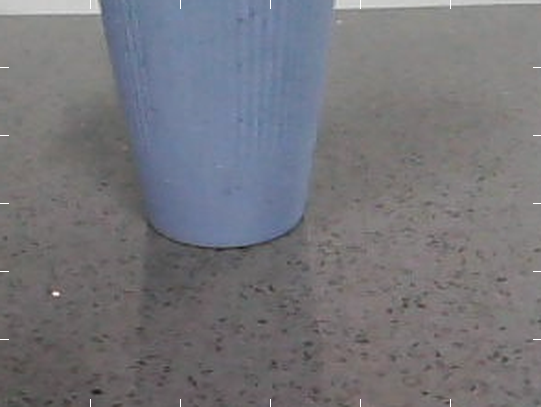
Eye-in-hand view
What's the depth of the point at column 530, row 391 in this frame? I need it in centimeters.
Its depth is about 23.4 centimetres.
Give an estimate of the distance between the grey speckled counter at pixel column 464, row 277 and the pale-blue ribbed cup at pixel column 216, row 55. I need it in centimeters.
They're about 10.2 centimetres apart.
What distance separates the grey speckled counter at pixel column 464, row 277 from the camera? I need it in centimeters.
Around 28.3 centimetres.
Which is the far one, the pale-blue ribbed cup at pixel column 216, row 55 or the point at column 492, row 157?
The point at column 492, row 157.
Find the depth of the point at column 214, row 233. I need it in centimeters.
Somewhere near 29.2 centimetres.
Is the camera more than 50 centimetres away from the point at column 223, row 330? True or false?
false
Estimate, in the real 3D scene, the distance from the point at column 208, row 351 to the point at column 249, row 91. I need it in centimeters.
It comes to 7.6 centimetres.
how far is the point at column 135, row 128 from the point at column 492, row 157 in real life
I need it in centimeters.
Approximately 15.5 centimetres.
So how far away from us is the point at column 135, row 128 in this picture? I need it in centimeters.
The point at column 135, row 128 sits about 28.6 centimetres away.
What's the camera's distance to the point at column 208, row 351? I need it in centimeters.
Approximately 24.6 centimetres.
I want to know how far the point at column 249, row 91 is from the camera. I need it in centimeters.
The point at column 249, row 91 sits about 26.5 centimetres away.
